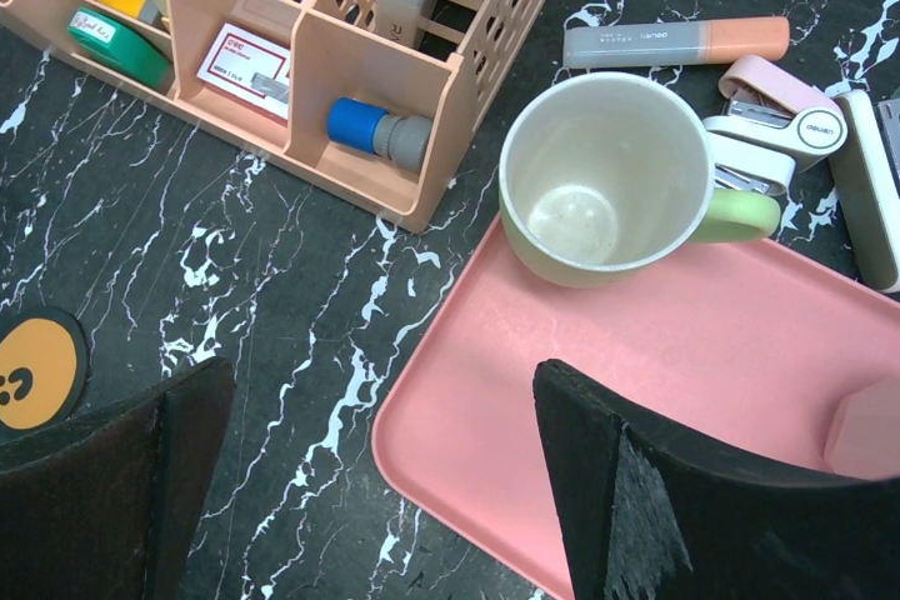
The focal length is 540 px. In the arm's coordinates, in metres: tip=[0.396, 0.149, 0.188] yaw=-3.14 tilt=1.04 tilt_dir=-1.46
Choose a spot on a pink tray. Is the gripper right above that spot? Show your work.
Pink tray: at (740, 336)
Spot straight below the gripper: (446, 379)
Offset right in the picture ~ 0.160 m
Offset up in the picture ~ 0.021 m
Picture right, in the arm's axes = (cos(yaw), sin(yaw)) = (cos(-3.14), sin(-3.14)) = (-1.000, -0.002)
Picture up, in the arm's axes = (-sin(yaw), cos(yaw)) = (0.002, -1.000)
Move = offset right * picture right + offset up * picture up = 0.160 * (-1.000, -0.002) + 0.021 * (0.002, -1.000) = (-0.160, -0.021) m
Target = tip + move = (0.396, 0.149) + (-0.160, -0.021) = (0.236, 0.128) m
Length of the move = sqrt((-0.160)**2 + (-0.021)**2) = 0.161 m
Lined up (within 0.02 m)? 0.161 >= 0.02, so no
